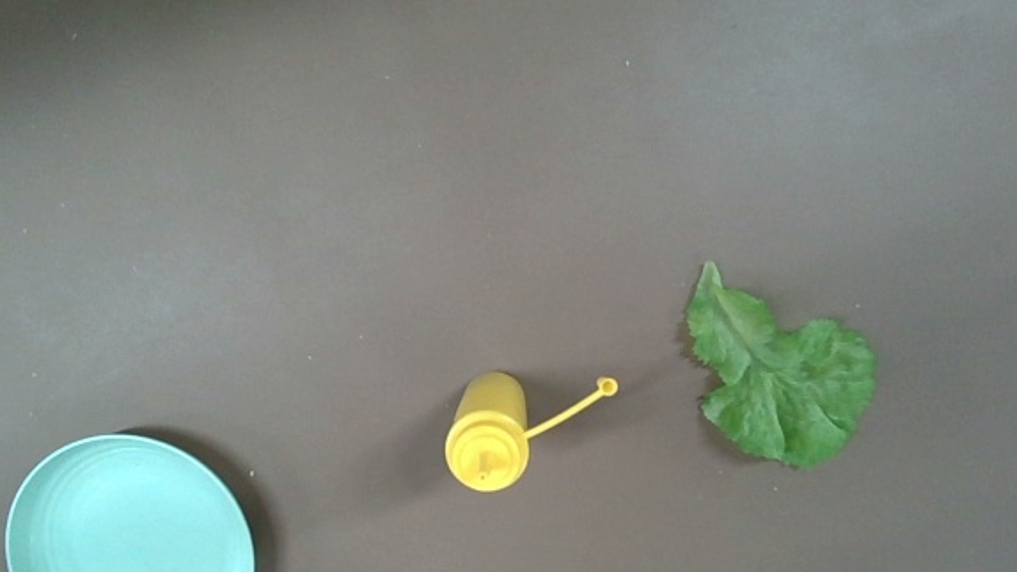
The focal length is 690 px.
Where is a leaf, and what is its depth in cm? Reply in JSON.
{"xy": [792, 398], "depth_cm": 50.7}
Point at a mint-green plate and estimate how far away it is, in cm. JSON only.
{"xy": [121, 519], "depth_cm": 54.6}
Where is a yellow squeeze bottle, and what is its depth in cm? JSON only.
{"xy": [488, 439], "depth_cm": 37.8}
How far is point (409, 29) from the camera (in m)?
0.492
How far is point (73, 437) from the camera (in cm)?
54.7
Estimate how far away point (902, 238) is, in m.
0.496
